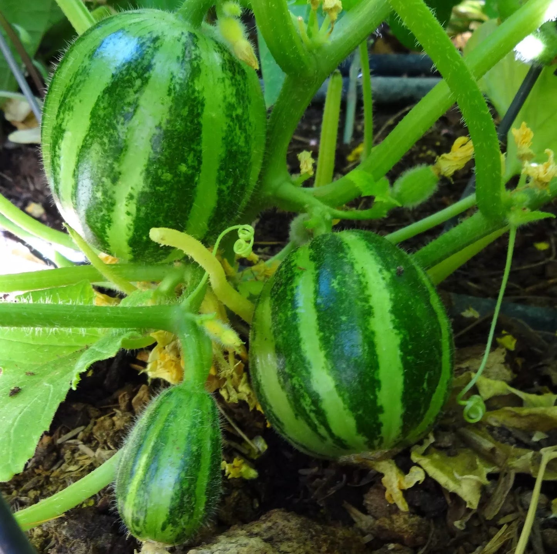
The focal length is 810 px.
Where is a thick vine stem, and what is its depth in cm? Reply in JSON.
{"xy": [68, 496], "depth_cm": 32.2}
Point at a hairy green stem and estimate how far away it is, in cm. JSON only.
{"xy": [329, 131], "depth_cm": 41.6}
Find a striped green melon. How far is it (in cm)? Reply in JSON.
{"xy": [151, 134], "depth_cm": 29.7}
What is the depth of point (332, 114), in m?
0.41
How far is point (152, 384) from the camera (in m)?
0.39
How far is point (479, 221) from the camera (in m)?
0.34
